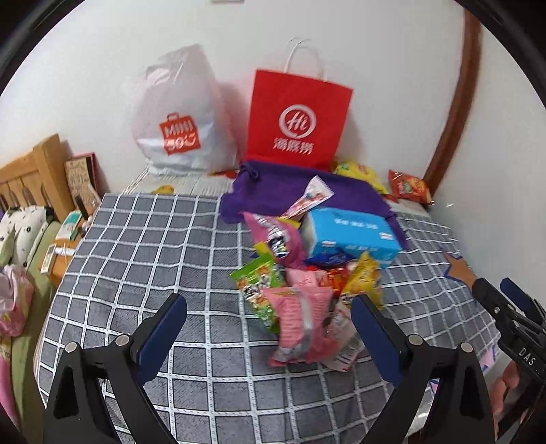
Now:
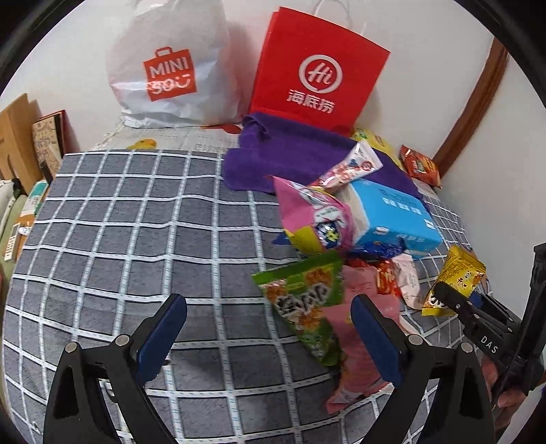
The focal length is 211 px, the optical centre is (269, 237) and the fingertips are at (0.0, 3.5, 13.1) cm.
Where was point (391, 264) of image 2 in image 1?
[346, 270]
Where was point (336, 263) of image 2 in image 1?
[272, 261]
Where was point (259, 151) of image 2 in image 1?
[245, 194]
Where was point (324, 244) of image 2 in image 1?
[276, 254]
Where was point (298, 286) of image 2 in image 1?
[253, 278]
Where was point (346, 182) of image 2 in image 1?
[305, 210]
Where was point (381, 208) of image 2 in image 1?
[331, 227]
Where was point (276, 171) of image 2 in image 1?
[255, 207]
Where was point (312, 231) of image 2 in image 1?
[266, 245]
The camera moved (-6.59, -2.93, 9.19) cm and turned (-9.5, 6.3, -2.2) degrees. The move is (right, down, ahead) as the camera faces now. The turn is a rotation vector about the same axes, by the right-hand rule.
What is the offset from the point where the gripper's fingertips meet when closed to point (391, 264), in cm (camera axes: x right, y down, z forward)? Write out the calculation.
In image 1: (346, 270)
Lens distortion: too large to triangulate
Depth by eye ≈ 22.0 cm
Right of the camera ≈ 14.7 cm
Down from the camera ≈ 3.2 cm
From the fingertips = (right, down, depth) - fingertips = (14.7, 3.2, 22.0) - (0.0, 3.5, 13.1) = (14.7, -0.3, 8.9) cm
Would the fingertips close on that exact spot? no
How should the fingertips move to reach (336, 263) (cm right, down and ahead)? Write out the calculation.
In image 1: (272, 261)
Lens distortion: small
Corrected for the turn = (272, 261) rotated by (9.5, -6.3, 2.2) degrees = (248, 226)
Disparity in x = 248 - 336 = -88 px
Pixels from centre = 248 - 269 = -21 px
Depth = (focal length · move right - pixels from centre · move ahead) / disparity = (211 · (-6.59) - (-21) · 9.19) / (-88) = (-1390.49 - (-192.99)) / (-88) = -1197.5 / (-88) = 13.6 cm
Right of the camera ≈ 4.5 cm
Down from the camera ≈ 1.7 cm
From the fingertips = (right, down, depth) - fingertips = (4.5, 1.7, 13.6) - (0.0, 3.5, 13.1) = (4.5, -1.8, 0.5) cm
Would the fingertips close on that exact spot? maybe
